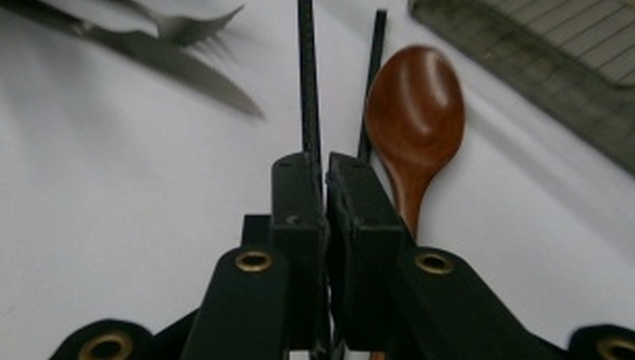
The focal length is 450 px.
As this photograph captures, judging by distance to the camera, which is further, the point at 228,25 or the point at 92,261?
the point at 228,25

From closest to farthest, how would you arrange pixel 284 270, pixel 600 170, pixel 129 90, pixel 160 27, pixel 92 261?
pixel 284 270, pixel 92 261, pixel 600 170, pixel 129 90, pixel 160 27

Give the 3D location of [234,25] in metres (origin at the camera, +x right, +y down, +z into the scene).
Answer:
(-0.047, -0.087, 0.246)

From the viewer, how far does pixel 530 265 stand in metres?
0.170

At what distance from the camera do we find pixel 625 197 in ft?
0.607

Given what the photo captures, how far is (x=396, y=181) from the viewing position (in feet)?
0.583

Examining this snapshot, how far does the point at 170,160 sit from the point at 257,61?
0.072 m

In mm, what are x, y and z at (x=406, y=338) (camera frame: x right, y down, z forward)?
(13, 23, 69)

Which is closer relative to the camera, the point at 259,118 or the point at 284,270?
the point at 284,270

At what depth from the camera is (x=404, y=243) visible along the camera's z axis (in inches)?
2.92

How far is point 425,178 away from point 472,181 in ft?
0.084

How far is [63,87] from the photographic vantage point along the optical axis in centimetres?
22.0

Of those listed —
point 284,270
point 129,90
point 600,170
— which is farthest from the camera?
point 129,90

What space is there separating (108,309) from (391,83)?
0.145 metres

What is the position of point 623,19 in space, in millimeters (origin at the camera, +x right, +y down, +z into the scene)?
(156, -83, 242)

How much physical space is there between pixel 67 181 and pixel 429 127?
158 mm

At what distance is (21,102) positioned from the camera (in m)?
0.215

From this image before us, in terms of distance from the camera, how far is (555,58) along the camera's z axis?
7.44 inches

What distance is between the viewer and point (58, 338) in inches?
6.11

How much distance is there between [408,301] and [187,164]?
0.491 feet

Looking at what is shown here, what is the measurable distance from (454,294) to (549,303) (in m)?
0.119

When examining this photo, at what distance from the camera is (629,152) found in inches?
7.32
